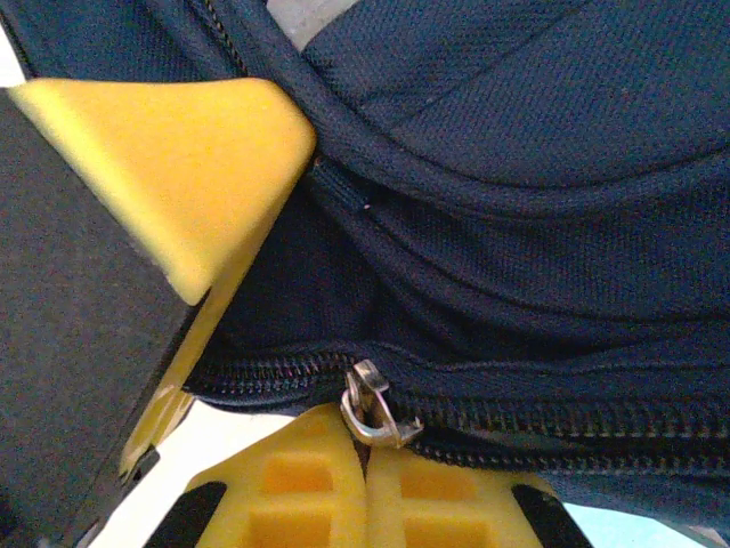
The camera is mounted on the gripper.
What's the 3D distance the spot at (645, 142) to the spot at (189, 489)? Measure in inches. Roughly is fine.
3
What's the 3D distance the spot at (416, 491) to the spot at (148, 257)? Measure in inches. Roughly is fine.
2
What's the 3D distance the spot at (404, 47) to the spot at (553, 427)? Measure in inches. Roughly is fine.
3
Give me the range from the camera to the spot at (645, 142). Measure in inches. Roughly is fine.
3
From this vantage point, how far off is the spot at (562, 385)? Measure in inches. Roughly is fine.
3
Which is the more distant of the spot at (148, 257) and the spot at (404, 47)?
spot at (404, 47)
